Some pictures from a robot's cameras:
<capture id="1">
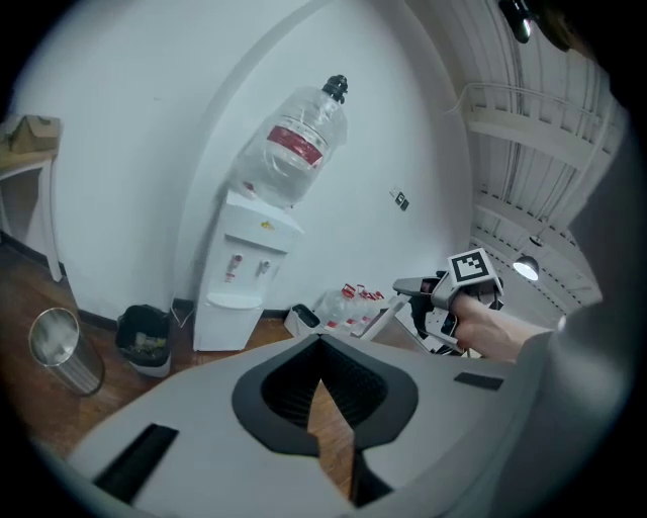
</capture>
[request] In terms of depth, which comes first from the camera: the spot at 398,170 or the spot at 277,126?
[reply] the spot at 277,126
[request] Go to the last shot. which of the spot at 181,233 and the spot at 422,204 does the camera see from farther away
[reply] the spot at 422,204
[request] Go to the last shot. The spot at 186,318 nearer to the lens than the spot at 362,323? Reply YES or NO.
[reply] YES
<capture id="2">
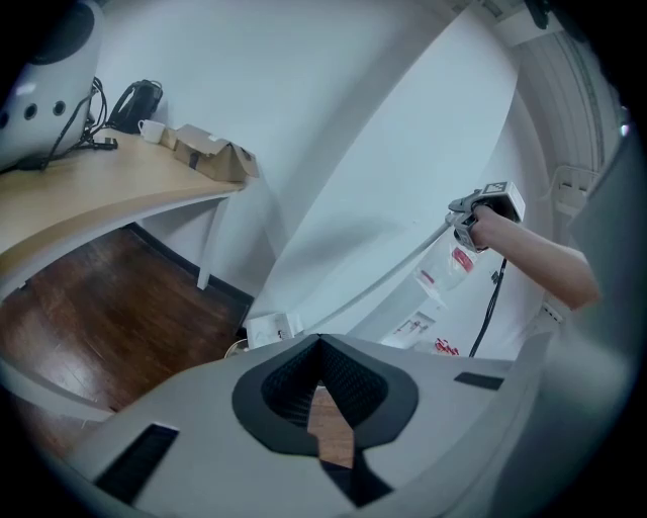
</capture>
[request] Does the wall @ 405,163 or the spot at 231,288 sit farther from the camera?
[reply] the spot at 231,288
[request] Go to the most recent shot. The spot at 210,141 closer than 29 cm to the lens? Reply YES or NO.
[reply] NO
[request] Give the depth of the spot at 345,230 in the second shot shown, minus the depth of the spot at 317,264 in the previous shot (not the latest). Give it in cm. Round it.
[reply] -55 cm
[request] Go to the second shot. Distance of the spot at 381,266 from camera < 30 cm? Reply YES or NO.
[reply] NO
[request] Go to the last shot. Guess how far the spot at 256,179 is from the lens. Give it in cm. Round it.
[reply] 68 cm
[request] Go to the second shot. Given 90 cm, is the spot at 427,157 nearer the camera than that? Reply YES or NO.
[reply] YES
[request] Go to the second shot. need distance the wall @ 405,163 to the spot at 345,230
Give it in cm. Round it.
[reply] 33 cm
